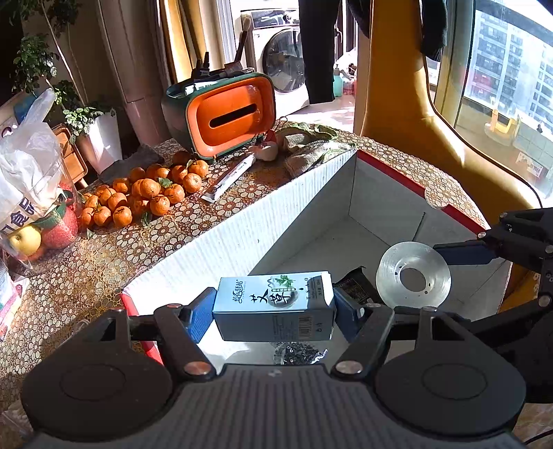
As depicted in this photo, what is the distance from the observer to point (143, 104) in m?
1.256

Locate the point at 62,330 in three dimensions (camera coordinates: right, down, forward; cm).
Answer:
(-30.2, 14.4, 25.6)

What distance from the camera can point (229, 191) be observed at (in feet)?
1.359

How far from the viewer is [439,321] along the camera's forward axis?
77 millimetres

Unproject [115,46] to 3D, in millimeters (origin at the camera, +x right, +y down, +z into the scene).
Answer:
(-869, -1012, 947)

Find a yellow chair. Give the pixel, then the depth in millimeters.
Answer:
[397,104], 533 millimeters

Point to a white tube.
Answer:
(230, 178)

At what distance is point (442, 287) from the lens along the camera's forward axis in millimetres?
154

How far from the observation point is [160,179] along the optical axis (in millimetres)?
404

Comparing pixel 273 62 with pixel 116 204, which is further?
pixel 273 62

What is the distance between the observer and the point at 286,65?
1590 millimetres

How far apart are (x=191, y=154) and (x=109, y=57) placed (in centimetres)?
128.5

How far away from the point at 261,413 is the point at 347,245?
0.950 feet

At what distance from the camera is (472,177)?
49.1 cm

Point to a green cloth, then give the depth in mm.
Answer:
(311, 145), 410 mm

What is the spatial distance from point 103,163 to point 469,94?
282.6 cm

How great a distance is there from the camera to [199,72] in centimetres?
42.8

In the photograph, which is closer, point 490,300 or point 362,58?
point 490,300

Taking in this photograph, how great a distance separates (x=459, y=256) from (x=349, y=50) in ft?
8.522

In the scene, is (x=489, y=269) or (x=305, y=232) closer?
(x=489, y=269)
